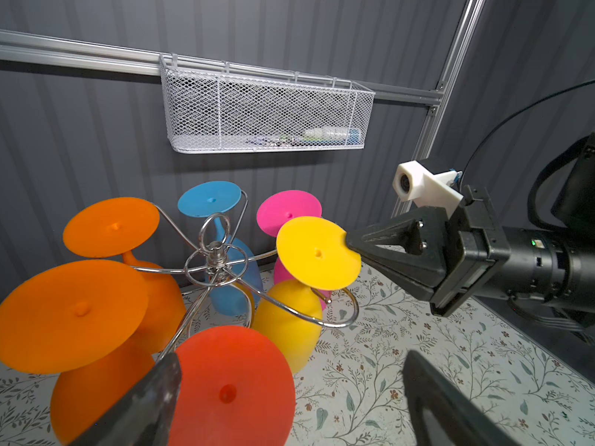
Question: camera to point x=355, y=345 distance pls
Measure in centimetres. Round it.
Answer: Somewhere near 55cm.

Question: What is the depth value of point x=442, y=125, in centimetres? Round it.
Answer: About 81cm.

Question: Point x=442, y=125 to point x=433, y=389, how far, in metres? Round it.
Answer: It comes to 0.91m.

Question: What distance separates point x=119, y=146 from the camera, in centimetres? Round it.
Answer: It's 44cm away.

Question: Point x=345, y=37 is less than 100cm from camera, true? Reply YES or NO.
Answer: YES

